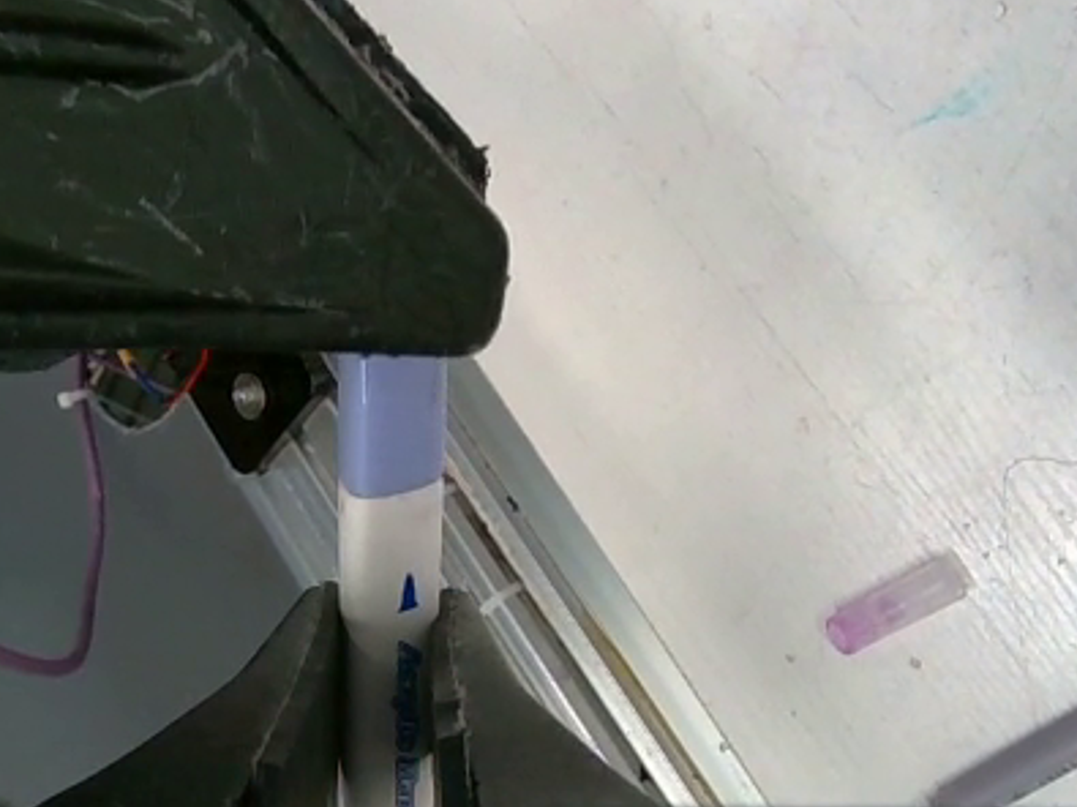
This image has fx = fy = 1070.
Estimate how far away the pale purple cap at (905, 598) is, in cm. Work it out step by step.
Actual span ~ 4.2 cm
Edge pixels: (830, 637), (964, 569)
Apparent span = sqrt((964 - 830)**2 + (637 - 569)**2) = 150 px
Distance from the camera = focal length * actual span / apparent span = 1070 * 4.2 / 150 = 30.0 cm
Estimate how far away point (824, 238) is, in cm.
30.3
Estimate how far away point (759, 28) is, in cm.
30.3
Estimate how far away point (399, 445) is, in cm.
11.9
